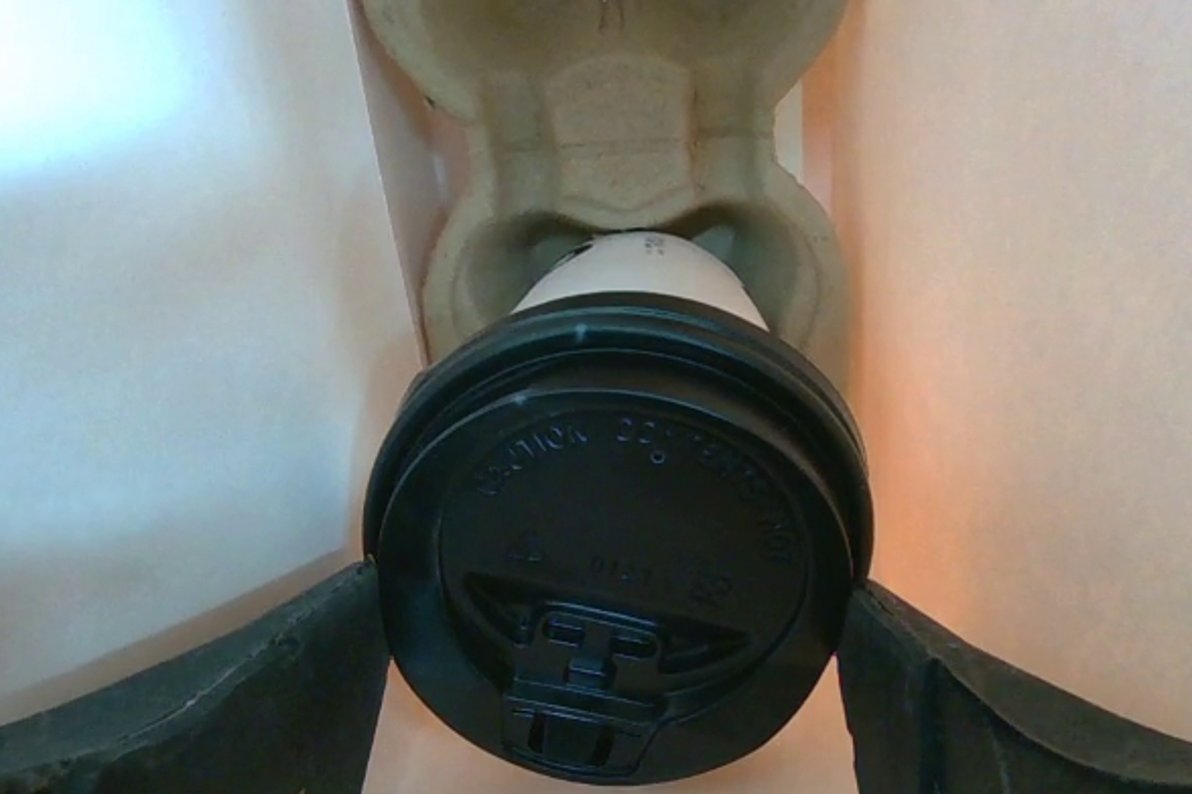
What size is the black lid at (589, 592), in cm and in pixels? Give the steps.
Physical size ~ 8.0 cm
Opposite edges: (519, 762), (709, 306)
Size in pixels = sqrt((709 - 519)**2 + (762 - 306)**2) = 494 px
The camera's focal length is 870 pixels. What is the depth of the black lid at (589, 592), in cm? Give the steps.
Depth = focal length * physical size / size in pixels = 870 * 8.0 / 494 = 14.1 cm
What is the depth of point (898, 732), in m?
0.109
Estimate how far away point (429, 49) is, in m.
0.206
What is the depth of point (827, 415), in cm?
12.9
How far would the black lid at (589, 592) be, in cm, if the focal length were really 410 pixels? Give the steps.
Depth = focal length * physical size / size in pixels = 410 * 8.0 / 494 = 6.6 cm
